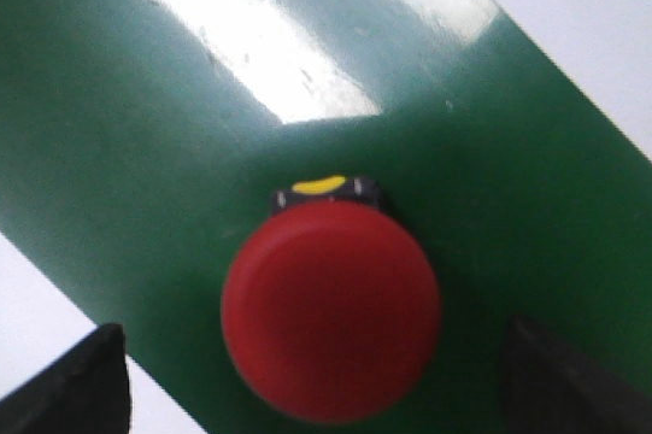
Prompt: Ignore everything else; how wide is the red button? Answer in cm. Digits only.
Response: 4.3

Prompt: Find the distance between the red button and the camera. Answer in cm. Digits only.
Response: 11.1

